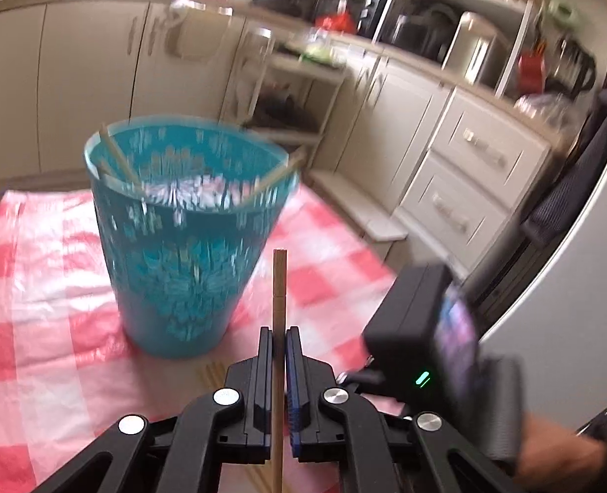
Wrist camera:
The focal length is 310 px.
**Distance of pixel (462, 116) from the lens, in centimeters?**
74.3 cm

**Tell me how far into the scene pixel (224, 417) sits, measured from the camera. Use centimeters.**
6.9 cm

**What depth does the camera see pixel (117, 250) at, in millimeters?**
151 mm

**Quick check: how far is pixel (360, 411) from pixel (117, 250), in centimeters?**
15.1 cm

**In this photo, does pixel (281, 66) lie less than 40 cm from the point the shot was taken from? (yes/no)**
no

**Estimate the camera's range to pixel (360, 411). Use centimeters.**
7.2 cm

